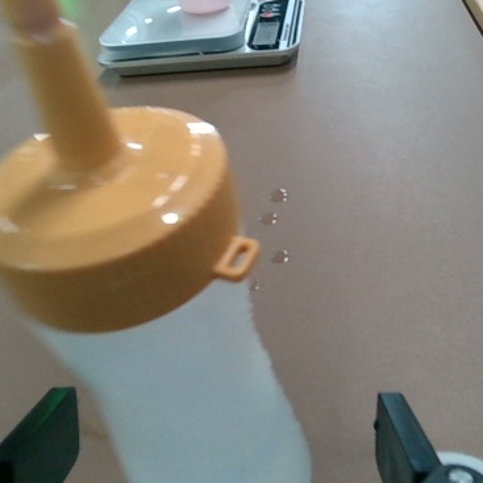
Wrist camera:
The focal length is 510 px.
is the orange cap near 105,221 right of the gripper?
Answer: Nope.
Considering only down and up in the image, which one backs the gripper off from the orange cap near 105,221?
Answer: down
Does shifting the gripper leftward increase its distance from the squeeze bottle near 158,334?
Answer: Nope.
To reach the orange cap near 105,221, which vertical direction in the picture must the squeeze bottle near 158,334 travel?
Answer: up
